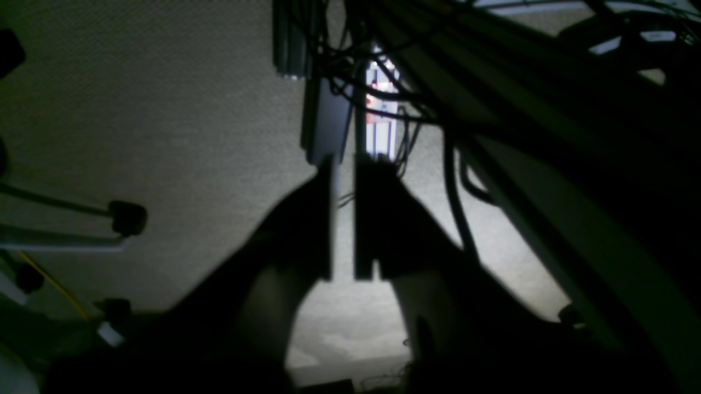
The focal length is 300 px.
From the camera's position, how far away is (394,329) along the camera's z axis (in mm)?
1259

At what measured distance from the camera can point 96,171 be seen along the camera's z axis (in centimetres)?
64.1

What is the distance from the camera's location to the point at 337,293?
1.038m

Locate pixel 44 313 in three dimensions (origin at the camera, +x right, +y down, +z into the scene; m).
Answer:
(-1.008, 0.367, 0.941)

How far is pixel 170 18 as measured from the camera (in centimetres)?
47.8

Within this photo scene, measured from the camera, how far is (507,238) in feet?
3.382

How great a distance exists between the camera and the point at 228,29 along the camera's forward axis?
0.497 m

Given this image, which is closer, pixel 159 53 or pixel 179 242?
pixel 159 53

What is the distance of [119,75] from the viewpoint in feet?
1.720

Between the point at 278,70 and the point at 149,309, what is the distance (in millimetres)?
928

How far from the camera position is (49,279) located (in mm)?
842

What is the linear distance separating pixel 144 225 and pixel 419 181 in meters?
0.696

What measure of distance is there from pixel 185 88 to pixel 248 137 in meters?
0.141

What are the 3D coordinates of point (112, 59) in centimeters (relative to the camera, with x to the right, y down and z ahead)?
(-42.1, -24.3, 50.8)

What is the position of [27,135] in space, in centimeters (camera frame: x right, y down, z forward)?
(-64.9, -12.8, 57.4)

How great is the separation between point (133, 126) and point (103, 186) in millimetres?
192

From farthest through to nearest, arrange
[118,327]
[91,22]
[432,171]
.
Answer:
[118,327] → [432,171] → [91,22]

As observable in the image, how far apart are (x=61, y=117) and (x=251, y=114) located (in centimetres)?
35.6

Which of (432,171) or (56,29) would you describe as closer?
(56,29)

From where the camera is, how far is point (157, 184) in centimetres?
67.6

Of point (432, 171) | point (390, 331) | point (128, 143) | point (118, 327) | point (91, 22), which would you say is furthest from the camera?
point (390, 331)

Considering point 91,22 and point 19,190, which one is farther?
point 19,190

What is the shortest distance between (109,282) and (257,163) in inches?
25.19
